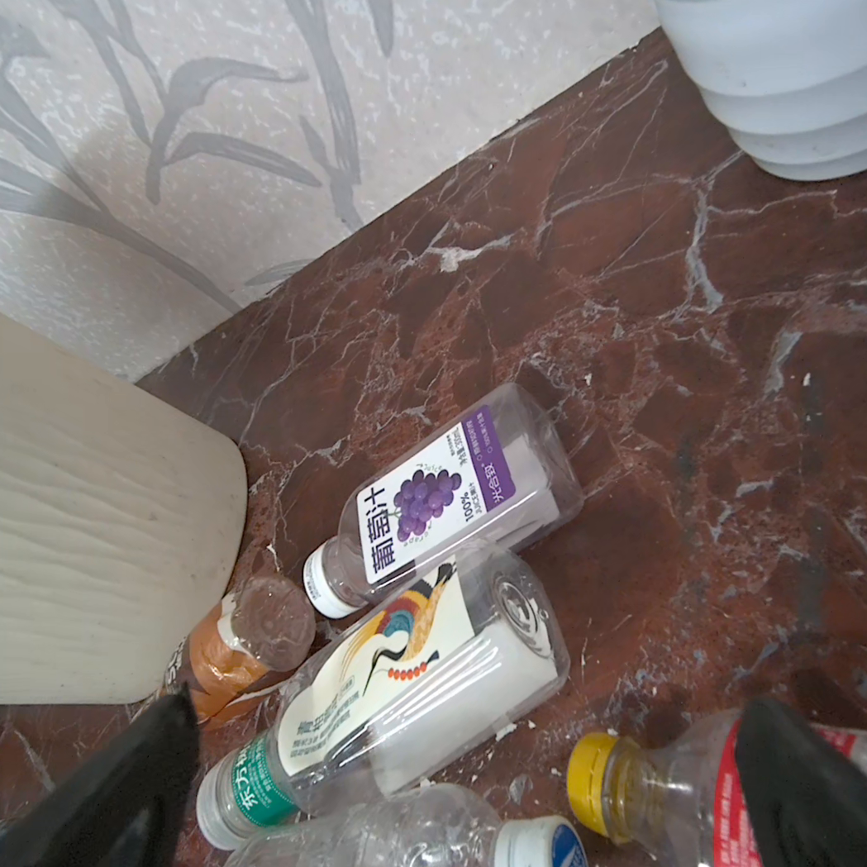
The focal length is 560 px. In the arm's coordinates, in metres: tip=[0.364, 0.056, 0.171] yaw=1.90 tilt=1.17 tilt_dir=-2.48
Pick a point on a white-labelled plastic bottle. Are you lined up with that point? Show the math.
White-labelled plastic bottle: at (426, 840)
Spot straight below the gripper: (677, 755)
Gap right in the image ≈ -0.096 m
Gap up in the image ≈ -0.022 m
Image right, in the arm's axes = (cos(yaw), sin(yaw)) = (cos(1.90), sin(1.90)) = (-0.323, 0.946)
Image up, in the arm's axes = (-sin(yaw), cos(yaw)) = (-0.946, -0.323)
Move = gap right × image right + gap up × image up = -0.096 × (-0.323, 0.946) + (-0.022) × (-0.946, -0.323) = (0.052, -0.084) m
Target = tip + move = (0.364, 0.056) + (0.052, -0.084) = (0.416, -0.028) m
Distance to move = √(0.052² + (-0.084)²) = 0.099 m
Lined up (within 0.02 m)? 0.099 ≥ 0.02, so no
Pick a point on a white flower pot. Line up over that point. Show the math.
White flower pot: at (829, 55)
Spot straight below the gripper: (677, 755)
Gap right in the image ≈ 0.112 m
Gap up in the image ≈ 0.197 m
Image right, in the arm's axes = (cos(yaw), sin(yaw)) = (cos(1.90), sin(1.90)) = (-0.323, 0.946)
Image up, in the arm's axes = (-sin(yaw), cos(yaw)) = (-0.946, -0.323)
Move = gap right × image right + gap up × image up = 0.112 × (-0.323, 0.946) + 0.197 × (-0.946, -0.323) = (-0.223, 0.042) m
Target = tip + move = (0.364, 0.056) + (-0.223, 0.042) = (0.141, 0.098) m
Distance to move = √((-0.223)² + 0.042²) = 0.227 m
Lined up before the move (within 0.02 m)? 0.227 ≥ 0.02, so no
